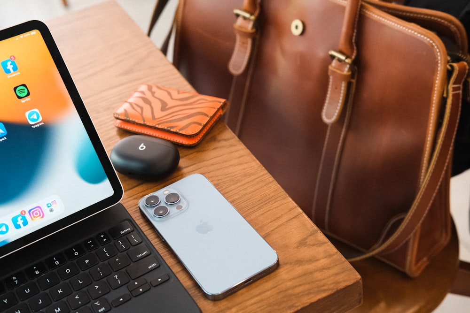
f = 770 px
Determine whether the smartphone at (x=209, y=236) or the orange card holder at (x=170, y=114) is closer to the camera.
Answer: The smartphone.
The smartphone at (x=209, y=236) — how wide is it in reality, in centimetres?
Answer: Roughly 7 centimetres.
Could you tell me how long the orange card holder at (x=170, y=114) is in the real world, in centimetres?
Answer: Roughly 11 centimetres.
